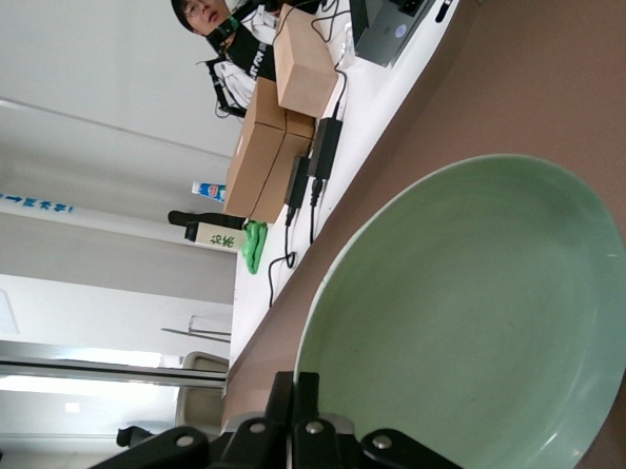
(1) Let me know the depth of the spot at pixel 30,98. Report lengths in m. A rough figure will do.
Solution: 2.40 m or so.
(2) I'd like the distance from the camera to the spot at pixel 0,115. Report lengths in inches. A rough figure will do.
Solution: I'd estimate 96 in.
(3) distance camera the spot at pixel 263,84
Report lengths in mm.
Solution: The camera is 906 mm from the spot at pixel 263,84.
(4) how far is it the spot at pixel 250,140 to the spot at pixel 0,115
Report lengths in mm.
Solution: approx 2391 mm
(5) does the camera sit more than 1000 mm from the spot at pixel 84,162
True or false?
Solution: True
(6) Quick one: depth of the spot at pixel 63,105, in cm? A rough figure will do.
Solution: Somewhere near 245 cm.
